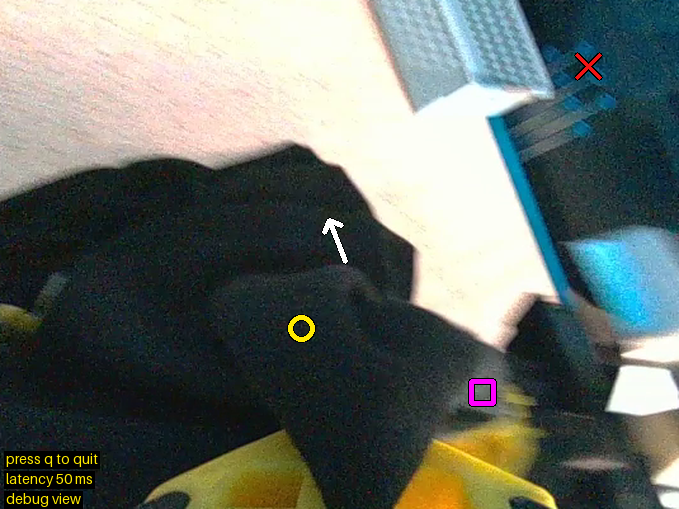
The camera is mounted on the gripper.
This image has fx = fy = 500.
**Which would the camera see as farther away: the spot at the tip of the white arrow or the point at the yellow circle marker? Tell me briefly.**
I think the spot at the tip of the white arrow.

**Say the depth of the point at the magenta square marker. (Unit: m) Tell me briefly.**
Close to 0.173 metres.

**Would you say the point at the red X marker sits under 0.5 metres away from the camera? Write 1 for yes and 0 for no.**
0

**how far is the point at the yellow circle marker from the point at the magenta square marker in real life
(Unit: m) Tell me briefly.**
~0.103 metres

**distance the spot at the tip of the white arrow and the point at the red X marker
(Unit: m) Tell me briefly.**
I'd say 0.488 metres.

